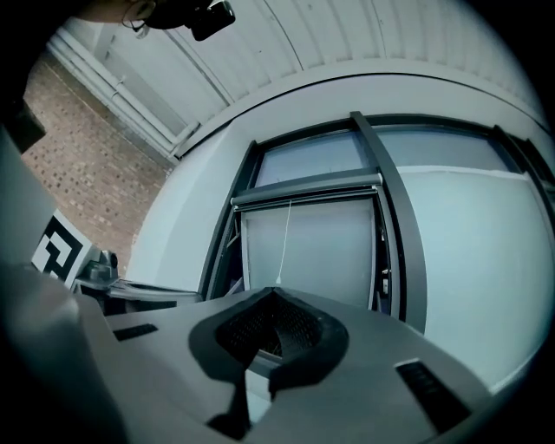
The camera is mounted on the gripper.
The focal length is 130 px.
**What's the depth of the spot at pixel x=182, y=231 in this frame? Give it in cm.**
Maybe 57.4 cm.

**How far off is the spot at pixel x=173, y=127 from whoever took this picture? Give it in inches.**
Roughly 45.4 in from the viewpoint.

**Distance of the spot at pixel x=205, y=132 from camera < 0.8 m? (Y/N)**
N

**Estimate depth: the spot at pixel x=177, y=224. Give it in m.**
Roughly 0.550 m from the viewpoint.

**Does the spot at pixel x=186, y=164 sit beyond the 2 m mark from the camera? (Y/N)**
N

